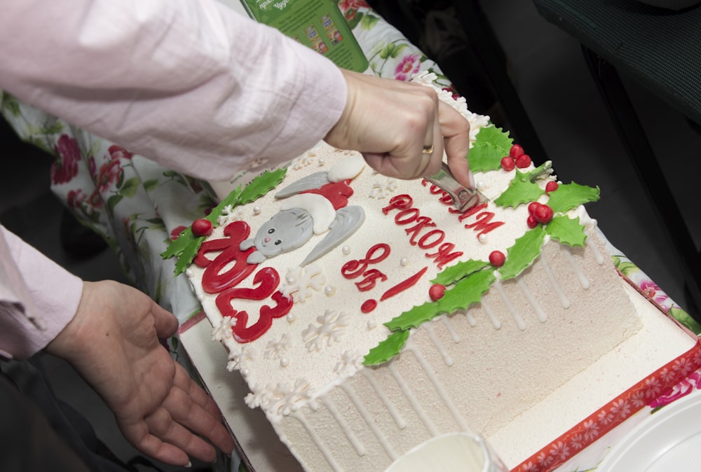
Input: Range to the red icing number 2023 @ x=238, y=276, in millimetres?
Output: About 1200 mm.
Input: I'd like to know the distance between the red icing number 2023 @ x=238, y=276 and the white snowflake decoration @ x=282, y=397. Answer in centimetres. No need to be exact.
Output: About 18 cm.
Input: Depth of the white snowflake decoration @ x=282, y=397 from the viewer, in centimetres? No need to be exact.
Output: I'd say 106 cm.
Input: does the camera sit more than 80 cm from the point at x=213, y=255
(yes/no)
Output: yes
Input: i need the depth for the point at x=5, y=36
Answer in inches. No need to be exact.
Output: About 37 in from the camera.
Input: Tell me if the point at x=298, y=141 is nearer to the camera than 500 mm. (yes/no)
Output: no
